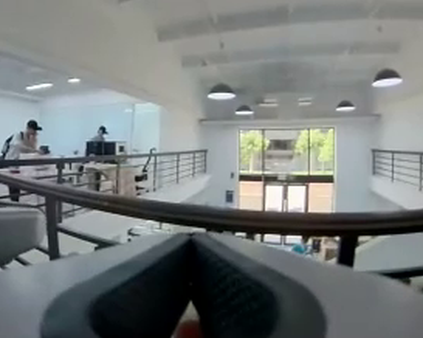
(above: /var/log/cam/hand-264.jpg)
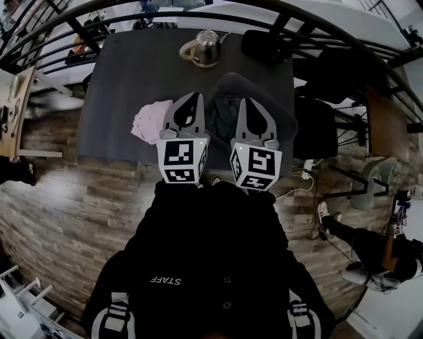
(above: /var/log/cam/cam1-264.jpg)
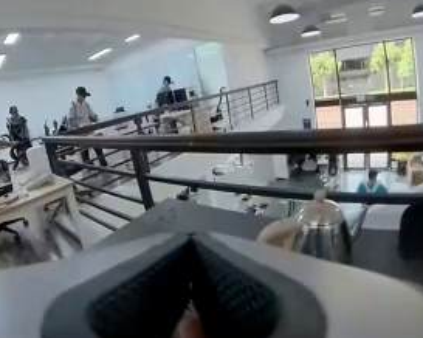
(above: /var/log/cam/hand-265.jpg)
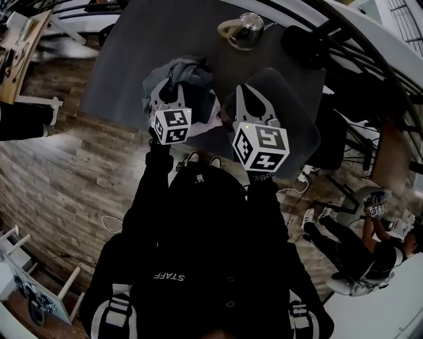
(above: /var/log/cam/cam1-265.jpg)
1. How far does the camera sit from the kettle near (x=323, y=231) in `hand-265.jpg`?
About 0.46 m
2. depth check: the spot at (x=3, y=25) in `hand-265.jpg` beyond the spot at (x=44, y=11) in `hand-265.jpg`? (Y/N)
N
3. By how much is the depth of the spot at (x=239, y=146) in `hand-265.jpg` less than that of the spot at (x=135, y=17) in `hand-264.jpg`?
2.70 m
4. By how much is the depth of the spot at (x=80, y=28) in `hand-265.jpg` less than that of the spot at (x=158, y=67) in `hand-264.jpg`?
2.61 m
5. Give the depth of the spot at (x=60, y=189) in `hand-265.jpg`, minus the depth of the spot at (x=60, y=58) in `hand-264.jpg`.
-0.98 m
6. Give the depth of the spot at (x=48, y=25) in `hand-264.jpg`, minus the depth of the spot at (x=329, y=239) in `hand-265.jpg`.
1.62 m
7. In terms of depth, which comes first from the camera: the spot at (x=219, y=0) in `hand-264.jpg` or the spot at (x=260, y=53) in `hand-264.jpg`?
The spot at (x=219, y=0) in `hand-264.jpg`
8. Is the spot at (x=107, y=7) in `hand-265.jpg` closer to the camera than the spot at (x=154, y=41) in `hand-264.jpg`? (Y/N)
Y
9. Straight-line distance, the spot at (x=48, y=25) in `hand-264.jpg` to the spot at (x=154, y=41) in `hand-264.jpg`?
About 2.56 m
